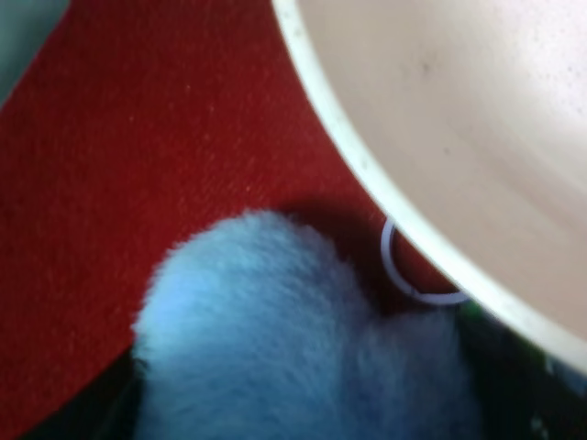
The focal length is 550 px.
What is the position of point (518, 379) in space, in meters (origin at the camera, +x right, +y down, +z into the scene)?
(0.037, 0.026, 0.093)

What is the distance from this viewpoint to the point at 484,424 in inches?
3.46

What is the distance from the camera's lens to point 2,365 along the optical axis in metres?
0.162

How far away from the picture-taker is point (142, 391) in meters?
0.092

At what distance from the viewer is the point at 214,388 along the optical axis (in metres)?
0.133

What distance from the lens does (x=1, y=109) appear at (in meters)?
0.172

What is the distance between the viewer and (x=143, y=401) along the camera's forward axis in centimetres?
9.0

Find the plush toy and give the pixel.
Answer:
(274, 348)

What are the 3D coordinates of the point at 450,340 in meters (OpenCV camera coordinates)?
(0.029, 0.023, 0.108)

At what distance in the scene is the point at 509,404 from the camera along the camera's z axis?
0.282ft

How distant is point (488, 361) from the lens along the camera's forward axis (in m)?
0.098
